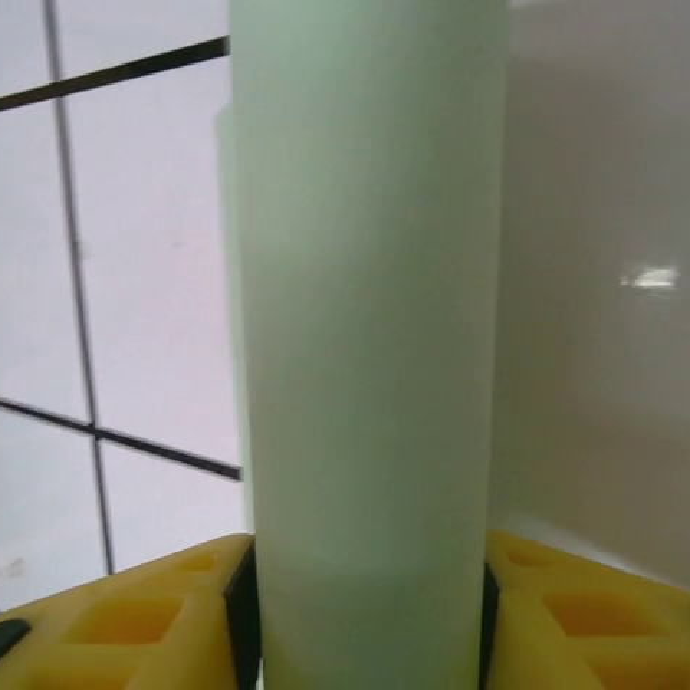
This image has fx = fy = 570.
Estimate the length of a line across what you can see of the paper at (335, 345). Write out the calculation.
True size ≈ 3.0 cm
Edges: (245, 345), (492, 345)
Size in pixels = 492 - 245 = 247 px
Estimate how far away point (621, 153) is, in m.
0.09
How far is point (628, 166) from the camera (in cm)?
8.5
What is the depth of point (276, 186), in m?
0.06
